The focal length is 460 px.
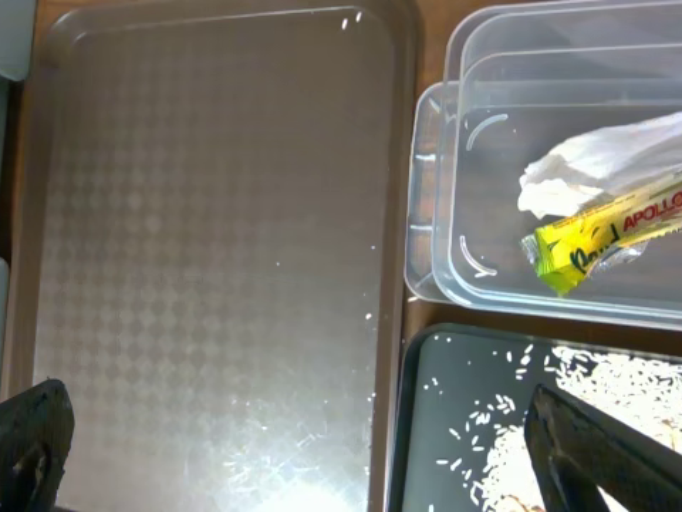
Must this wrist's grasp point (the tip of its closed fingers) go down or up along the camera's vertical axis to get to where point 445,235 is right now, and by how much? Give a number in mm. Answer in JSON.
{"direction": "up", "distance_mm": 48}

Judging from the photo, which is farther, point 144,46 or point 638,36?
point 144,46

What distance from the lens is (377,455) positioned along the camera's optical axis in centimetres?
30.3

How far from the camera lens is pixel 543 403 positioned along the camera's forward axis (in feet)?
0.309

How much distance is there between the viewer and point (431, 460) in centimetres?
29.8

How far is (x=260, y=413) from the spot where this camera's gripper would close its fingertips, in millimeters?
238

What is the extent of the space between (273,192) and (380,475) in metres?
0.201

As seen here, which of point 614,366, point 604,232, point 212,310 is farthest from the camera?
point 212,310

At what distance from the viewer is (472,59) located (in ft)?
0.766

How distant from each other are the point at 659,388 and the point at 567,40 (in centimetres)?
20.0

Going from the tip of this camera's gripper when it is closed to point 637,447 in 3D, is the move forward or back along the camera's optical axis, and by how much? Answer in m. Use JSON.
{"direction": "back", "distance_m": 0.022}

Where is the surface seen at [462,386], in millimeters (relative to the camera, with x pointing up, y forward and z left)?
(-81, 297, -75)

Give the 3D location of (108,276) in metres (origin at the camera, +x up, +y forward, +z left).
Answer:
(-0.016, 0.340, 0.180)

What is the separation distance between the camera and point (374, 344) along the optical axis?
1.006 ft

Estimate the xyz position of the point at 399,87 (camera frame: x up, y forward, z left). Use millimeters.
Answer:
(112, 311, -38)

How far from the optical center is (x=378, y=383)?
30.5 centimetres

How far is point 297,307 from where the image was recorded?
0.316m

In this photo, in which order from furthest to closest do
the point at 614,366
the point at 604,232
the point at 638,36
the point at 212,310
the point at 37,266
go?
the point at 37,266, the point at 212,310, the point at 614,366, the point at 604,232, the point at 638,36

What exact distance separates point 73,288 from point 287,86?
228 mm

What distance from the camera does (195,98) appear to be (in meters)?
0.335

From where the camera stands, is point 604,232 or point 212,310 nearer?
point 604,232

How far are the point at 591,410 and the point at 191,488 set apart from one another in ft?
1.030

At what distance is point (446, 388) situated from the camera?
11.76 inches

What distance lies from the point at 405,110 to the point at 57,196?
0.279 metres

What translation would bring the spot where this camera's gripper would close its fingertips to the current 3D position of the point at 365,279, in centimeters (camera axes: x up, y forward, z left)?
(1.9, 21.5, -2.6)

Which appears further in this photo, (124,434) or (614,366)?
(124,434)

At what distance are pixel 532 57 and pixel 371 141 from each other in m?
0.108
